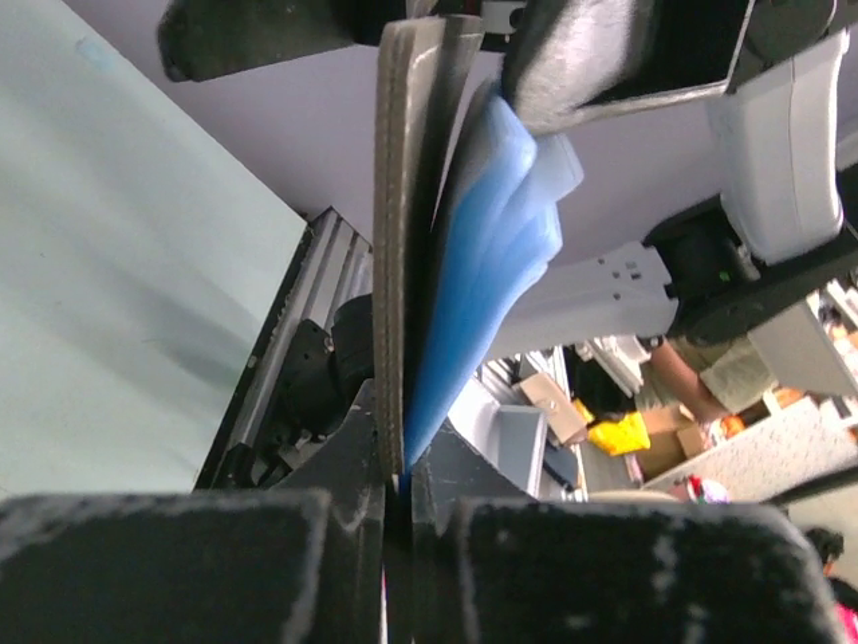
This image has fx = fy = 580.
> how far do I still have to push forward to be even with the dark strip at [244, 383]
7.8 inches
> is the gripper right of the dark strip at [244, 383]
yes
